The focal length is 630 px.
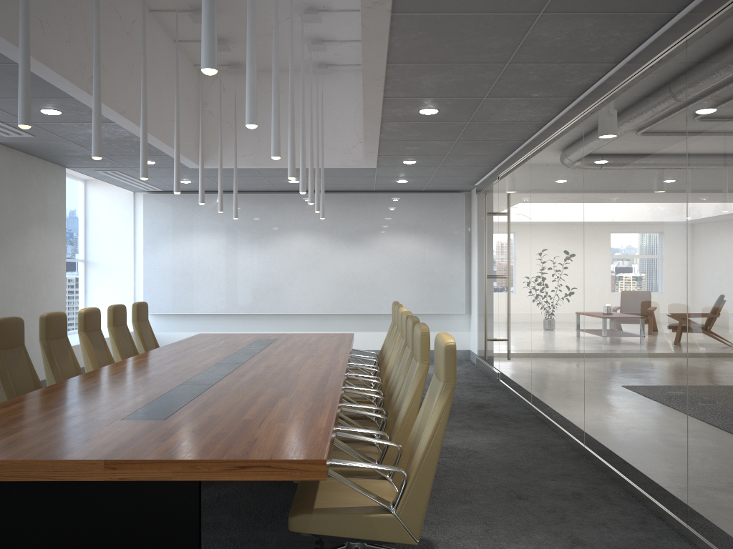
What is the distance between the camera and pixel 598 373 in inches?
230

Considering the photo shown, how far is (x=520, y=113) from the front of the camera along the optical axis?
6.83 metres

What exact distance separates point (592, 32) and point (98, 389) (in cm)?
449

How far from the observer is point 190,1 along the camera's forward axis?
746 centimetres

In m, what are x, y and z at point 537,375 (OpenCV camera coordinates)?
(2.13, 1.26, 7.89)

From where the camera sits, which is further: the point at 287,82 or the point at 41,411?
the point at 287,82

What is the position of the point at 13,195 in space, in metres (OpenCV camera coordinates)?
(-4.84, -1.08, 8.69)

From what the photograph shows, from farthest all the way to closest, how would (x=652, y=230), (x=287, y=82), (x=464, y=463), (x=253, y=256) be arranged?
(x=253, y=256), (x=287, y=82), (x=464, y=463), (x=652, y=230)

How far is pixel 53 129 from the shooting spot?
7528mm

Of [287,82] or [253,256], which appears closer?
[287,82]

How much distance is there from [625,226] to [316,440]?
331cm

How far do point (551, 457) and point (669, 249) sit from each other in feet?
8.41

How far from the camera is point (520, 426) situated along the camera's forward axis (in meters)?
7.37

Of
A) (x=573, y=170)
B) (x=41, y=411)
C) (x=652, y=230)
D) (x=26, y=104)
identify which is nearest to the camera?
(x=26, y=104)

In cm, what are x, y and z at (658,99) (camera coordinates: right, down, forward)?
(213, -128, 462)

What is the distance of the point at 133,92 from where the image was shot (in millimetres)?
7195

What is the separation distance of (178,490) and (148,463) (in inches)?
11.2

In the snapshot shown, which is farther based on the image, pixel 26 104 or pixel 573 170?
pixel 573 170

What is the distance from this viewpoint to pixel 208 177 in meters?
11.3

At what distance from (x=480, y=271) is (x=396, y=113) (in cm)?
560

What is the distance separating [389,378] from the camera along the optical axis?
20.7 feet

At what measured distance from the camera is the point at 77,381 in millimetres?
5177

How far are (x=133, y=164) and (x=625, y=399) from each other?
26.1ft
